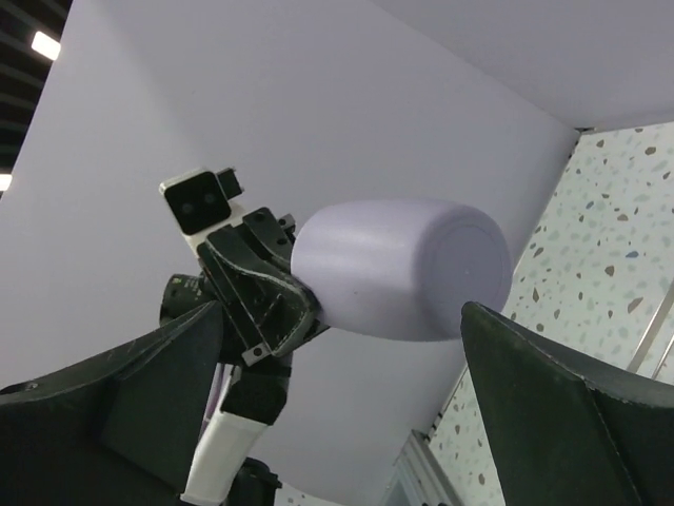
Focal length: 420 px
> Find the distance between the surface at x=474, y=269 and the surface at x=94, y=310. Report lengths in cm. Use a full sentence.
The Euclidean distance from the surface at x=474, y=269 to the surface at x=94, y=310 measures 79 cm.
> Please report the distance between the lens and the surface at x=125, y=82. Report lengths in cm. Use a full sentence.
From the viewpoint of this photo, the surface at x=125, y=82 is 70 cm away.
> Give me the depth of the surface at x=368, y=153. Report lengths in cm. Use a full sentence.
In camera coordinates, the surface at x=368, y=153 has a depth of 79 cm.
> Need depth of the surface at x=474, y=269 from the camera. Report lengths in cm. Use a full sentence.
Looking through the camera, the surface at x=474, y=269 is about 17 cm away.
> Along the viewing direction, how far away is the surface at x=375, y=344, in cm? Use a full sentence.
From the look of it, the surface at x=375, y=344 is 87 cm from the camera.
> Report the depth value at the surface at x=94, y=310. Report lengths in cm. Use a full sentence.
Along the camera's viewing axis, the surface at x=94, y=310 is 76 cm out.
